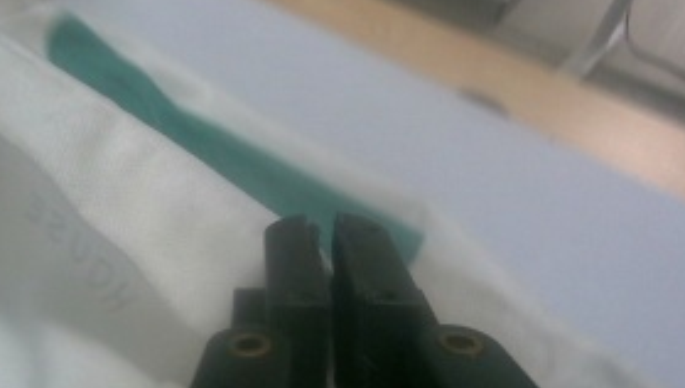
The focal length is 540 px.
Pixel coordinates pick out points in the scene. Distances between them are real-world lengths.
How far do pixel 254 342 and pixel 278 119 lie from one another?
25.4 centimetres

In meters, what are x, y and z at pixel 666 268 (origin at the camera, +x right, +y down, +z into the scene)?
(0.155, 0.037, 0.276)

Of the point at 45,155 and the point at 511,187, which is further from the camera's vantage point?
the point at 511,187

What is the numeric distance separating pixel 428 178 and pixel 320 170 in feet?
0.192

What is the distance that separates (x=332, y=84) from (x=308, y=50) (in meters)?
0.040

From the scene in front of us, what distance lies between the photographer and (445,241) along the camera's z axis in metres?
0.263

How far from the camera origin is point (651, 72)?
1.630 metres

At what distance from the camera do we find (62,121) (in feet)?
0.376

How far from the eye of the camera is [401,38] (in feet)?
1.389

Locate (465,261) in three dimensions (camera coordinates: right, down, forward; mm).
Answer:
(56, 32, 257)

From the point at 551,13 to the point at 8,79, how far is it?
183.6 cm

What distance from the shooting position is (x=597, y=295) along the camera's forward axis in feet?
0.849

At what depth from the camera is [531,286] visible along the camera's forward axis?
25.6 centimetres

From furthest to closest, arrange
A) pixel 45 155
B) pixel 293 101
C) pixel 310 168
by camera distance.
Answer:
pixel 293 101
pixel 310 168
pixel 45 155

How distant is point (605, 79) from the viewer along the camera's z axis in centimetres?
158.4

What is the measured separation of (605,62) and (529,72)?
1.382 meters

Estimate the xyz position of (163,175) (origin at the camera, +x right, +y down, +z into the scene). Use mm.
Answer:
(-38, -4, 108)

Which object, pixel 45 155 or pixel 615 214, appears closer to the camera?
pixel 45 155

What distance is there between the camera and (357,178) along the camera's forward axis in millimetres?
283

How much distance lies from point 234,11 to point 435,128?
172mm

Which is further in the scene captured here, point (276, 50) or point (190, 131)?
point (276, 50)

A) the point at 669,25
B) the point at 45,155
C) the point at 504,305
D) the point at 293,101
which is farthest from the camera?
the point at 669,25

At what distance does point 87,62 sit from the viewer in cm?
26.5
